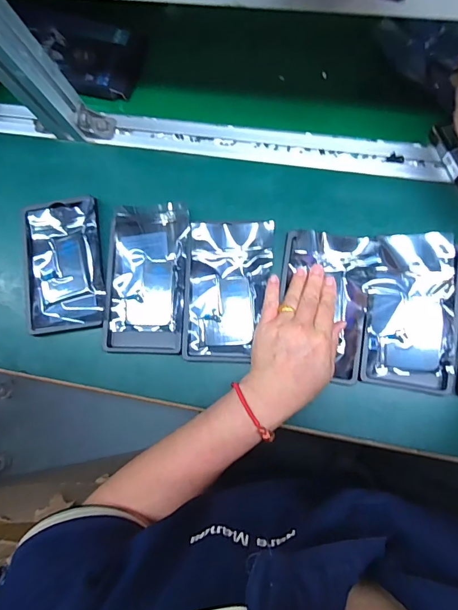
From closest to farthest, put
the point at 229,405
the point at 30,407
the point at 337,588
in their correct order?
1. the point at 337,588
2. the point at 229,405
3. the point at 30,407

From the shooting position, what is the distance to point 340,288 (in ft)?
1.440

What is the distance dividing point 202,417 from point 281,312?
0.133m

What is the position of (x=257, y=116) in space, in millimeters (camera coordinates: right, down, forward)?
(38, -249, 512)

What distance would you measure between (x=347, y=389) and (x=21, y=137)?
505mm

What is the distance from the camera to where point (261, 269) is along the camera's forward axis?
0.446m

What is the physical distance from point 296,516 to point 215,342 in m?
0.204

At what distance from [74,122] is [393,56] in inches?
15.05

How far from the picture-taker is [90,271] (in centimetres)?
46.5

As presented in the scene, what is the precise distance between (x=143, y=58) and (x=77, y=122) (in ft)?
0.414

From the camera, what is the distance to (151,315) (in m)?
0.459

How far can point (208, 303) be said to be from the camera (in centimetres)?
45.4

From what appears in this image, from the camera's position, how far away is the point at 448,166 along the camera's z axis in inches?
17.34

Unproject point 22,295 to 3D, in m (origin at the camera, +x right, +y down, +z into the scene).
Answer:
(-0.249, -0.012, 0.475)

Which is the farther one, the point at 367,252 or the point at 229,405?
the point at 367,252

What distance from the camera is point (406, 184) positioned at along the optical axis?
1.489 ft

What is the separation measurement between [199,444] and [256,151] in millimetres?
343

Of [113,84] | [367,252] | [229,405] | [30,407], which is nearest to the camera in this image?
[229,405]

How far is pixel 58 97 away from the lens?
0.431m

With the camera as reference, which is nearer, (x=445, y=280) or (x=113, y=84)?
(x=445, y=280)

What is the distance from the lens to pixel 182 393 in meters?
0.451

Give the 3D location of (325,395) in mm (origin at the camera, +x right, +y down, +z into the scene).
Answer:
(101, 95, 420)
